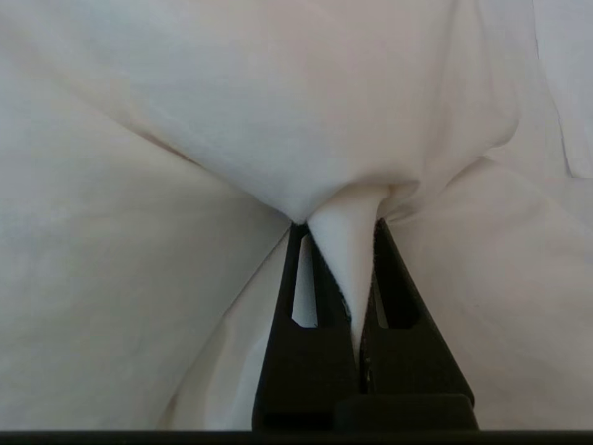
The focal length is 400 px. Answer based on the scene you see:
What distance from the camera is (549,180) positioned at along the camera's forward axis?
211mm

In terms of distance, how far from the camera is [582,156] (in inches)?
8.37

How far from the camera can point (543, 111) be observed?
0.733 ft

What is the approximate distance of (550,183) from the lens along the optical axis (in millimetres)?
211

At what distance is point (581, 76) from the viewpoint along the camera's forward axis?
0.223m

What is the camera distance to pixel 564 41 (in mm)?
233
